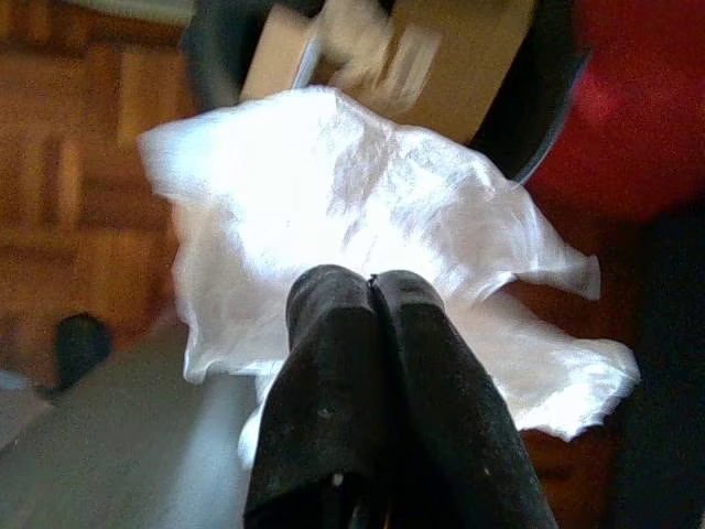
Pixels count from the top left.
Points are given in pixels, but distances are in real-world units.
The segment joining pixel (x=85, y=281) and pixel (x=387, y=281) has a length of 686 mm.
Seen from the camera, pixel (x=85, y=281) lies at a depth of 647 mm.
distance from pixel (x=53, y=142) to pixel (x=456, y=55) is roughly 560 mm
In the real scene, pixel (x=79, y=276) and pixel (x=71, y=302) are separated by 41 mm, point to point.
Of pixel (x=79, y=276) and pixel (x=456, y=55), the camera is farther from pixel (x=79, y=276).
Between pixel (x=387, y=281) and pixel (x=53, y=142), the one that lies farther from the camera is pixel (x=53, y=142).
By my estimate, pixel (x=71, y=302) is 649 mm from the camera.
The distance between the lens and pixel (x=130, y=295) is 650 mm.
